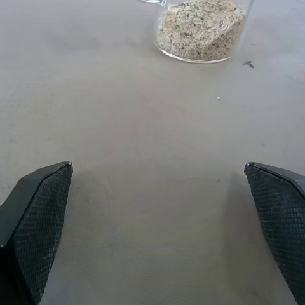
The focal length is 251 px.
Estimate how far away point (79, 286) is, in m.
0.080
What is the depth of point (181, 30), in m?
0.177
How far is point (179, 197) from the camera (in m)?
0.104
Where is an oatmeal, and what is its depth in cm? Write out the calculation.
Position in the image: (201, 28)
Edge pixels: (158, 30), (241, 30)
Size in the image = 241 − 158 = 83 px
Actual size ≈ 5.9 cm
Depth = focal length × actual size / size in the image = 251 × 5.9 / 83 = 17.8 cm
